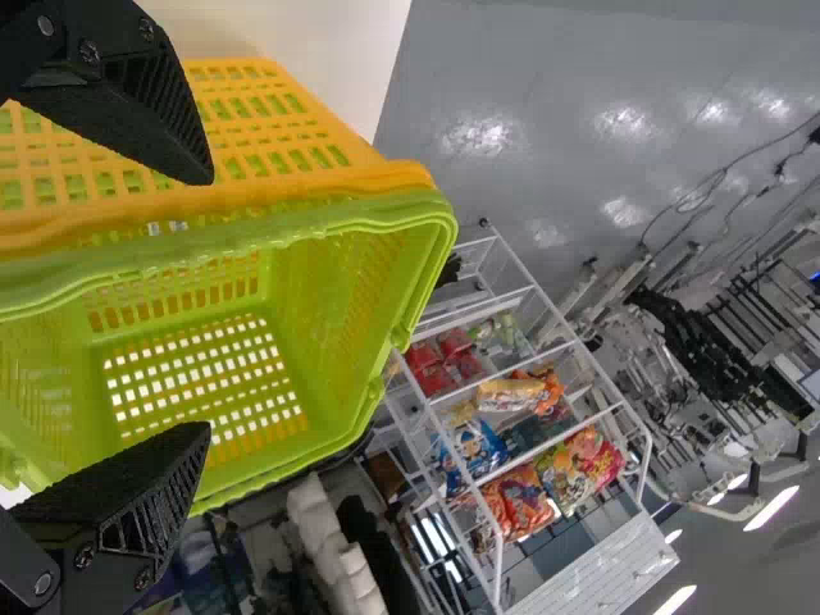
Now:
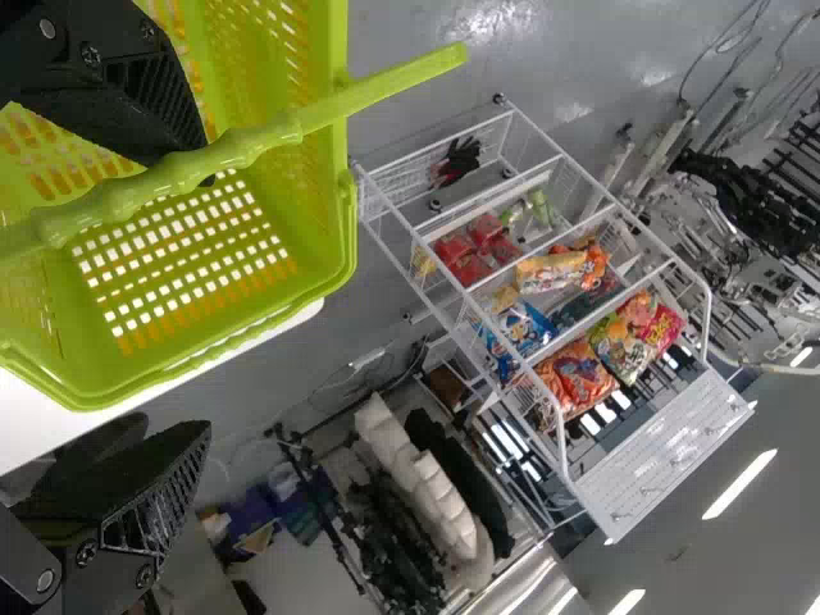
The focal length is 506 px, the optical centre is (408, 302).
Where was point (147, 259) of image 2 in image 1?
[175, 400]
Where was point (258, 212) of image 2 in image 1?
[280, 365]
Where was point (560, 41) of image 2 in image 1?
[546, 183]
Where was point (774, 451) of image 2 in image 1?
[693, 587]
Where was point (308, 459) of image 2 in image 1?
[231, 534]
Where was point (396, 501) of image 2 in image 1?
[314, 593]
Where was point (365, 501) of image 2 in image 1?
[283, 590]
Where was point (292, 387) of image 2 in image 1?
hidden
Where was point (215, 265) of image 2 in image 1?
[235, 414]
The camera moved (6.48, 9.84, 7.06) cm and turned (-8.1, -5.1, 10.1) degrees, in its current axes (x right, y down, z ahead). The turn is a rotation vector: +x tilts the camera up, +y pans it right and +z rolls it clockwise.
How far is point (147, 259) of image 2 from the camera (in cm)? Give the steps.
Match in image 1: (175, 400)
Lens distortion: small
Corrected for the turn = (175, 400) rotated by (8.1, 5.1, -10.1) degrees = (245, 359)
Parallax in y = 359 - 259 = 100 px
Pixels from centre = 359 - 302 = 57 px
Depth = (focal length × move down - pixels from centre × move ahead) / parallax = (506 × 9.84 - 57 × 7.06) / 100 = (4979.04 - 402.42) / 100 = 4576.62 / 100 = 45.8 cm
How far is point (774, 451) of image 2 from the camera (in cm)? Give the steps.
Match in image 1: (693, 587)
Lens distortion: small
Corrected for the turn = (693, 587) rotated by (8.1, 5.1, -10.1) degrees = (776, 456)
Parallax in y = 456 - 451 = 5 px, too small to triangulate
Estimated depth ≈ 563.8 cm
